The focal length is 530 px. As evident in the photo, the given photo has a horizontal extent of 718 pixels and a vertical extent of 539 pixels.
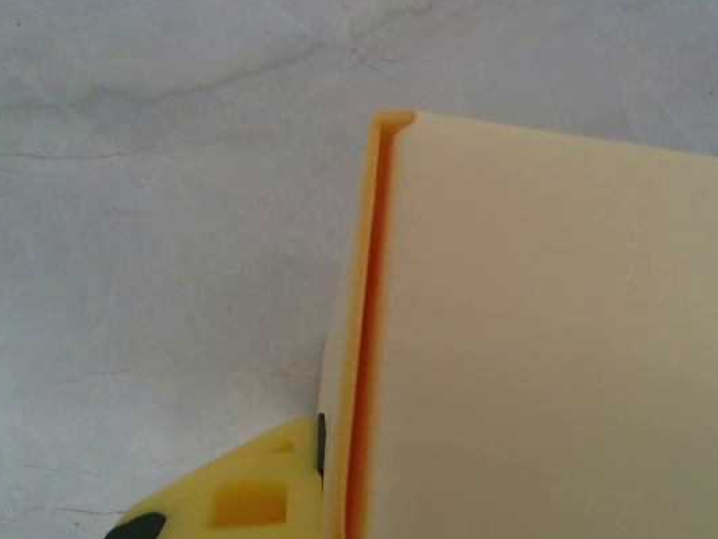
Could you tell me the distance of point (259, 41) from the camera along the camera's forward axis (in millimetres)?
143

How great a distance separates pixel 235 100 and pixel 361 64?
0.121 ft

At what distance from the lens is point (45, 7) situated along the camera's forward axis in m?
0.134

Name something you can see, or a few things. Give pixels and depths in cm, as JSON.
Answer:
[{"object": "paper box", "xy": [562, 375], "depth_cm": 6.7}]

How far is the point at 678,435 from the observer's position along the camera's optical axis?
0.219 ft

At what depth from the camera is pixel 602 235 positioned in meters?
0.074

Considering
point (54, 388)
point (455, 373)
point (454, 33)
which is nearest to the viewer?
point (455, 373)

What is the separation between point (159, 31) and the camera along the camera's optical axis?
0.455ft

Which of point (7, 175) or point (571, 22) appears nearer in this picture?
point (7, 175)

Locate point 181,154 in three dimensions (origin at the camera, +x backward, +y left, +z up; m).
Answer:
(-0.138, 0.047, 0.031)

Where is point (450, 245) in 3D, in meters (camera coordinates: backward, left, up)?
(-0.070, -0.012, 0.003)

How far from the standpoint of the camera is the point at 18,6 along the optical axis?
0.133 m

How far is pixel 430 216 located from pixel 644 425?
0.122 ft

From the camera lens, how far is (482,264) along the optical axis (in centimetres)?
7.1

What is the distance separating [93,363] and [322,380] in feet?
0.192

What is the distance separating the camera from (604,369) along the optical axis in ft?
0.224
